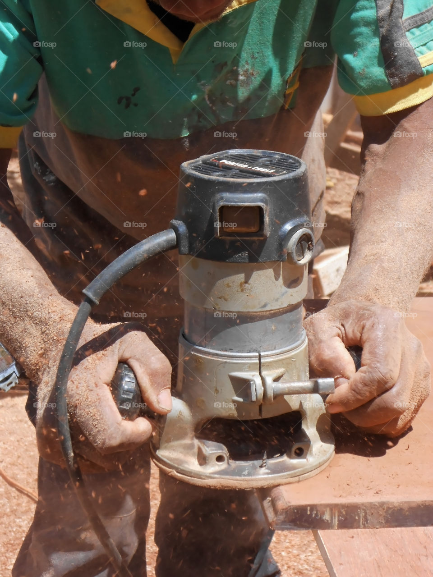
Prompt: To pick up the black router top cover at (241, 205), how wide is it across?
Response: 110 mm

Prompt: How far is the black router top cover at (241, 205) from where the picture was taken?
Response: 721 mm

